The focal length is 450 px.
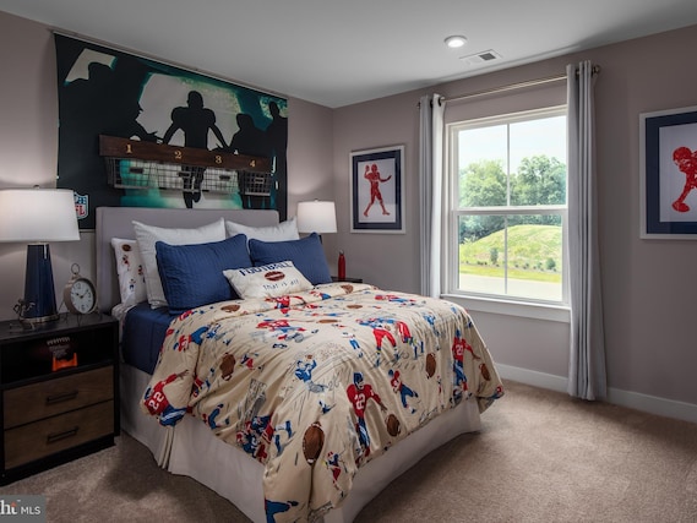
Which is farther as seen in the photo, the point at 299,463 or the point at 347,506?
the point at 347,506

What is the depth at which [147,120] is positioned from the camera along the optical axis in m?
3.18

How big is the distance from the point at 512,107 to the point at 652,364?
2062 mm

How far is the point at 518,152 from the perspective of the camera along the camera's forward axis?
354 cm

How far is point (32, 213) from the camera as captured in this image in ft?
7.57

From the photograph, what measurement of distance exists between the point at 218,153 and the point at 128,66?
2.74 feet

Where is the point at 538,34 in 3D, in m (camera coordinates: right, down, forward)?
(1.21, -1.44, 2.87)

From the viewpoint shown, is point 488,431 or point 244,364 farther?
point 488,431

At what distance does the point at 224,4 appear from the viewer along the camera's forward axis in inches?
97.2

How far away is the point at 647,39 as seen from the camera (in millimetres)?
2867

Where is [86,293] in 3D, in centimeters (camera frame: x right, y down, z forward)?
(-154, 19, 267)

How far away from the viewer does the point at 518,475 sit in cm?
220

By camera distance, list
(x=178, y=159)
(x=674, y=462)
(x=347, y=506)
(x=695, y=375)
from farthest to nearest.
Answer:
(x=178, y=159) → (x=695, y=375) → (x=674, y=462) → (x=347, y=506)

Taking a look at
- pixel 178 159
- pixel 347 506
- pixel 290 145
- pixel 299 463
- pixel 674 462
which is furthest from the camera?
pixel 290 145

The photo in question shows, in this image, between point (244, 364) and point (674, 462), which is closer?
point (244, 364)

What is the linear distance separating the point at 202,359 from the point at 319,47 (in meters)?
2.19

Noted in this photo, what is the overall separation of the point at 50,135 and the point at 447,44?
2.56m

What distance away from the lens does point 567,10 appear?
8.35 ft

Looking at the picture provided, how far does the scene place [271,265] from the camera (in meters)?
2.92

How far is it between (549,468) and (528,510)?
1.34 feet

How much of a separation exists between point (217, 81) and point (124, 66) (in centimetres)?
73

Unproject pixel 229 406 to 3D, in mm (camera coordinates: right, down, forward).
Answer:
(-493, 600, 1888)

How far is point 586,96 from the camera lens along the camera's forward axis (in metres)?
3.01
